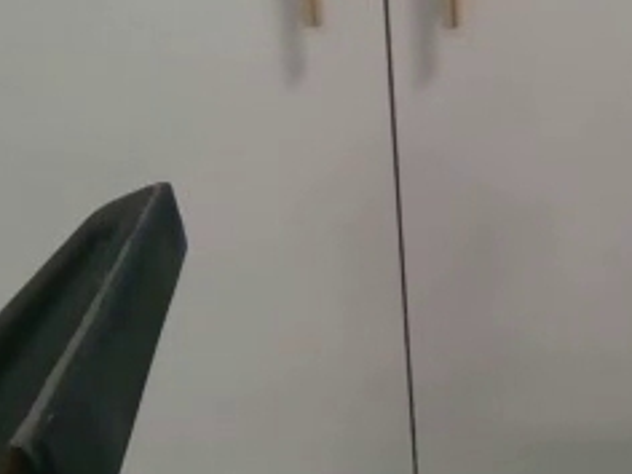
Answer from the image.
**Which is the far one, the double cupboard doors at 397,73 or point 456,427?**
Point 456,427

